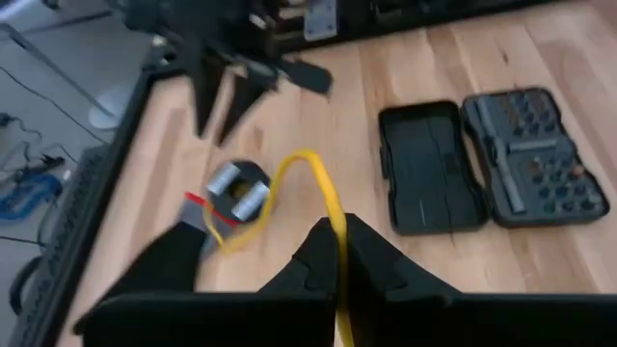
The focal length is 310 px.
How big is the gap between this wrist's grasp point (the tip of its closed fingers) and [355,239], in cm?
2.6

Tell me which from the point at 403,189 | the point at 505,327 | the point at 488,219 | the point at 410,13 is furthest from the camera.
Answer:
the point at 410,13

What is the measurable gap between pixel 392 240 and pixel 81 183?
0.736 meters

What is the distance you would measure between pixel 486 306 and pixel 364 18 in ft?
1.644

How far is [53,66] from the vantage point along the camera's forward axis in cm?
150.9

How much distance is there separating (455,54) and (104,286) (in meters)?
0.531

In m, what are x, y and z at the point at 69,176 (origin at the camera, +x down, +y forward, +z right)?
(0.001, 1.565, -1.222)

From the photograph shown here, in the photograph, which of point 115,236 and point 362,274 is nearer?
point 362,274

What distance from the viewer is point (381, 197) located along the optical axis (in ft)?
1.124

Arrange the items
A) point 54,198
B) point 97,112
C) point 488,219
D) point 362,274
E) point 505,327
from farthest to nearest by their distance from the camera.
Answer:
point 97,112 → point 54,198 → point 488,219 → point 362,274 → point 505,327

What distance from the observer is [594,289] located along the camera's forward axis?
10.16 inches

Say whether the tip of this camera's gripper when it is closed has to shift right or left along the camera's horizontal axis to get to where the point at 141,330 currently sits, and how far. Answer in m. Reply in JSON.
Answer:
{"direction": "left", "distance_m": 0.029}

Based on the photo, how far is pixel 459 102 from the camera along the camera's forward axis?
1.241 feet

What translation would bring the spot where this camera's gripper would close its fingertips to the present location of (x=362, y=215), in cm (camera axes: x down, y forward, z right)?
(2.3, 22.8, 4.6)

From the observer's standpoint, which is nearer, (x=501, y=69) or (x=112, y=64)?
(x=501, y=69)

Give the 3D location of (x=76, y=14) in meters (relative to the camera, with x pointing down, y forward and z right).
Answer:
(-1.345, 2.566, -1.947)

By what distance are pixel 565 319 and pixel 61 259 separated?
1.599 ft

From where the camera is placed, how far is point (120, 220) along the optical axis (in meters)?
0.410

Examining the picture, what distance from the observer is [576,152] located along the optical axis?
0.295m

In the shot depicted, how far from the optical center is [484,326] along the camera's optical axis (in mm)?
36

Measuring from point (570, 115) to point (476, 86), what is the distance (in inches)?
3.98

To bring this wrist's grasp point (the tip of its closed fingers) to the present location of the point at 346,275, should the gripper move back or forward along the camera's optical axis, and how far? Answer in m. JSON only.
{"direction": "back", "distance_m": 0.022}

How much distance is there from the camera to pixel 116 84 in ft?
6.227

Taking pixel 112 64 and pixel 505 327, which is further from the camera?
pixel 112 64

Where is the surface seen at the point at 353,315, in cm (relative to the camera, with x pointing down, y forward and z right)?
(3.7, 8.3, 1.1)

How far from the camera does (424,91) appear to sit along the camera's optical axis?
400 mm

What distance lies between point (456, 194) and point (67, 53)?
289.9cm
